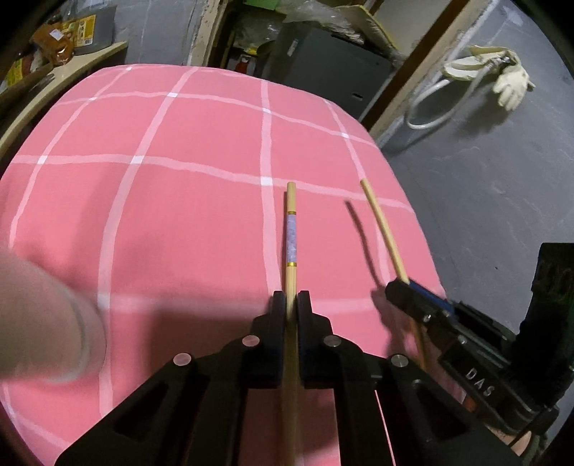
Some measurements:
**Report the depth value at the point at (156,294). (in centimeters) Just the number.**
10.6

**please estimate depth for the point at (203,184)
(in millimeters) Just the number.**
148

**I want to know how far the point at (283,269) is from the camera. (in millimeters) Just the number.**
145

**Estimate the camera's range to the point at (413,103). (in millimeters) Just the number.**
505

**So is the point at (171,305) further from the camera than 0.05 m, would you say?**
yes

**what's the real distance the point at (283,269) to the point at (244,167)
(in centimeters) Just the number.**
9.0

